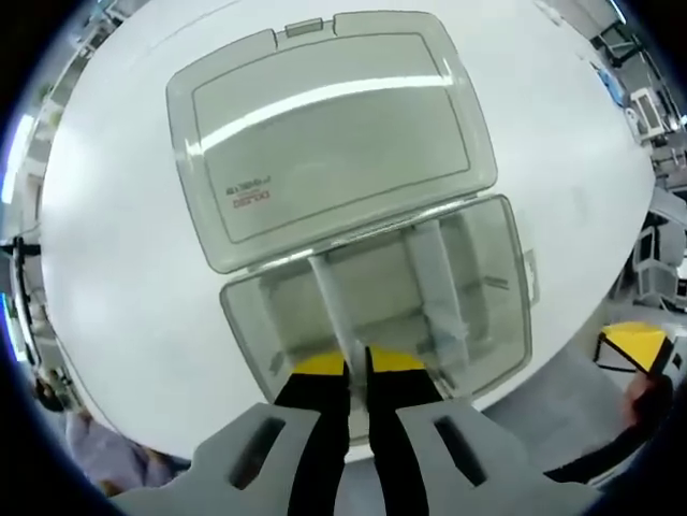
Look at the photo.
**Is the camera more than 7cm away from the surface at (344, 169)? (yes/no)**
Yes

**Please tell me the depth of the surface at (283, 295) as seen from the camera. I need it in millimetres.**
144mm from the camera.

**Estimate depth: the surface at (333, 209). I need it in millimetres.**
It's roughly 109mm from the lens.

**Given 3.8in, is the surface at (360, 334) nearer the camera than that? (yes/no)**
No

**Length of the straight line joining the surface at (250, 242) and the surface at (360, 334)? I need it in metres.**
I get 0.092m.

